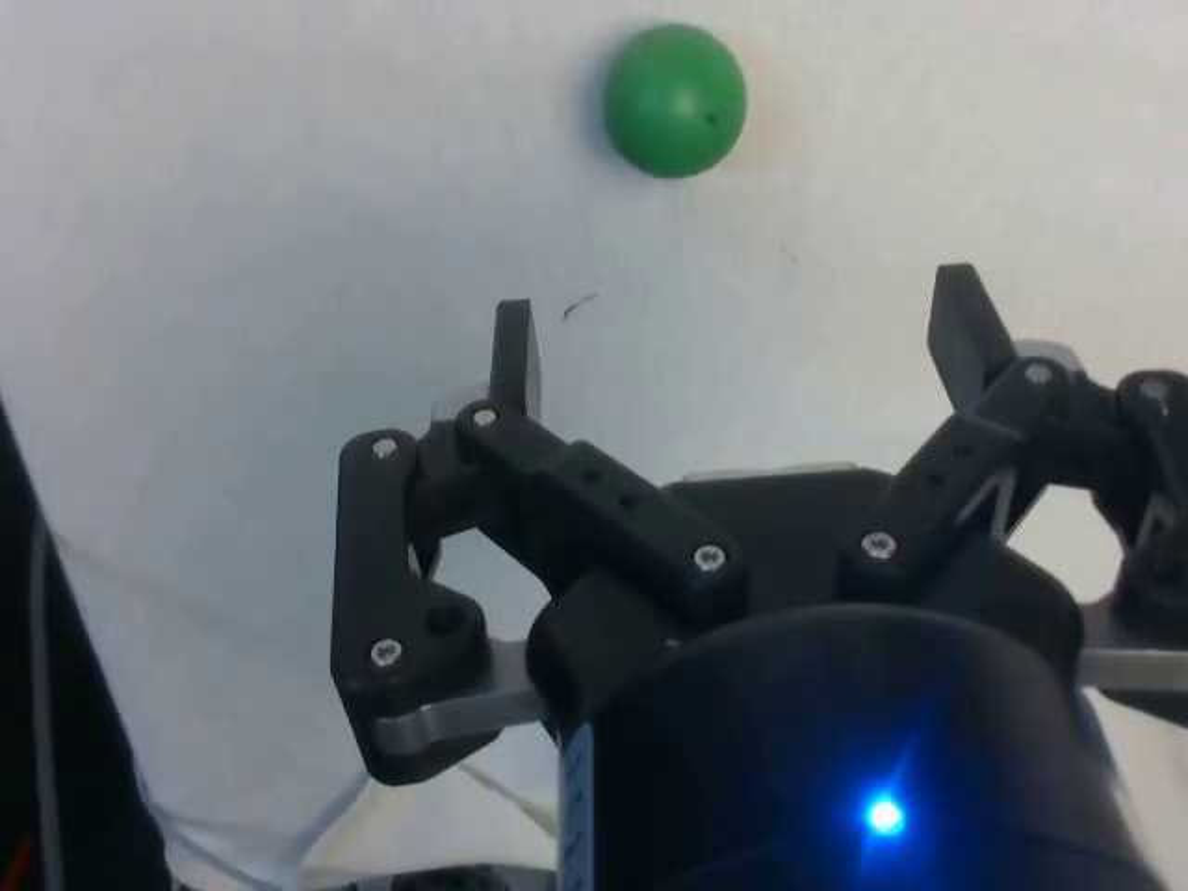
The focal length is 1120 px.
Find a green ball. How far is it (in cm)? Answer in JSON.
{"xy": [672, 97], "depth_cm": 32.7}
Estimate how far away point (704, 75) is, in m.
0.33
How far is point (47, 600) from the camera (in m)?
0.53
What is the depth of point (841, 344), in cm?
41.8
